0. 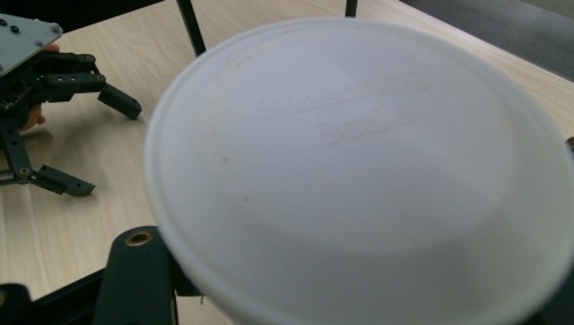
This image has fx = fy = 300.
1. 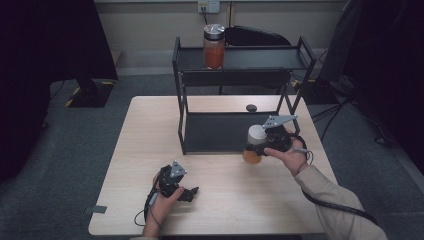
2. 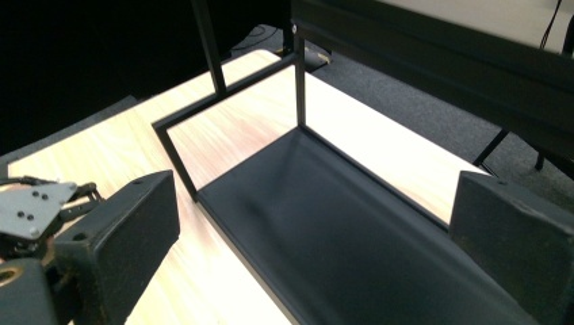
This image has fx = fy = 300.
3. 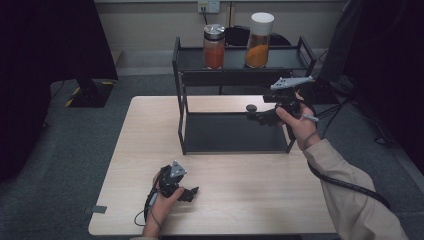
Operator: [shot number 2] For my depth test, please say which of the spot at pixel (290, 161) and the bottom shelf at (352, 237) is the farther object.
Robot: The spot at pixel (290, 161) lies farther out.
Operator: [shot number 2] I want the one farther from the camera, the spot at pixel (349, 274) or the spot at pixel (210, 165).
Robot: The spot at pixel (210, 165) sits farther back.
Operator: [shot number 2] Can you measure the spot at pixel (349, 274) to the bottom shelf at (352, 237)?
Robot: About 4 cm.
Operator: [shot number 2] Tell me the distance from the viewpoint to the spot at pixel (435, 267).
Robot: I'd estimate 31 cm.
